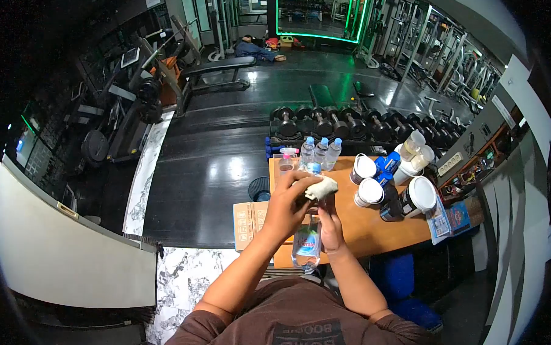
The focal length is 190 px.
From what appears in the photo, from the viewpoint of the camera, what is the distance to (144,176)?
6.334 ft

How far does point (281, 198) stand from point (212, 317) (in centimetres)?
27.8

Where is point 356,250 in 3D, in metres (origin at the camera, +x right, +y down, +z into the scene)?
(0.407, 0.383, 0.816)

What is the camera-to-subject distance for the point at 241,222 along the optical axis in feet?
4.224

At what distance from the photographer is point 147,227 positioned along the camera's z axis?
5.205 feet

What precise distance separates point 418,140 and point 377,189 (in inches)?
13.35

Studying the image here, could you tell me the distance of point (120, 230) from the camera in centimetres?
173.6

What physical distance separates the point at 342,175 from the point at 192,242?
55.81 inches

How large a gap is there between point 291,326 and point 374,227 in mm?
791

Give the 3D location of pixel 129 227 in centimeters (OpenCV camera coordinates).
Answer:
(-163.4, 58.6, 154.7)

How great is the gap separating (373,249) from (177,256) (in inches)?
63.58

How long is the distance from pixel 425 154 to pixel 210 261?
69.74 inches

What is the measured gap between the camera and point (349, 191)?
993mm

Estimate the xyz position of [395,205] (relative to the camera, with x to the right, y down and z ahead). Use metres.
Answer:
(0.679, 0.179, 0.896)

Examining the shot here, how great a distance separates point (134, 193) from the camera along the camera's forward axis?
1.828m

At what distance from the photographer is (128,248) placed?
3.749 ft

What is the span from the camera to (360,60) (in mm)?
3121

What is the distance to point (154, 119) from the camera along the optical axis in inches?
96.00
